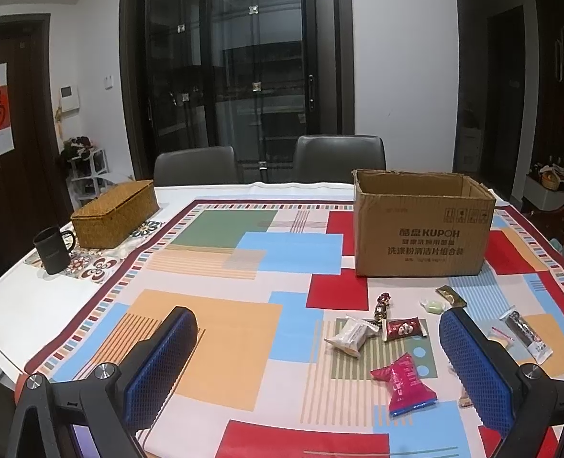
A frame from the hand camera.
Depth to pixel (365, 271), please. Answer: 0.478m.
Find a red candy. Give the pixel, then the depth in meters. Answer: (402, 327), 0.353m
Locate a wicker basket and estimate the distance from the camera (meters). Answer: (114, 214), 0.662m
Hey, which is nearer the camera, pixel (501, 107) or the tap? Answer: Tap not visible.
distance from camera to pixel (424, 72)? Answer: 1.278m.
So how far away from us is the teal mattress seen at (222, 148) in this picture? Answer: Not found.
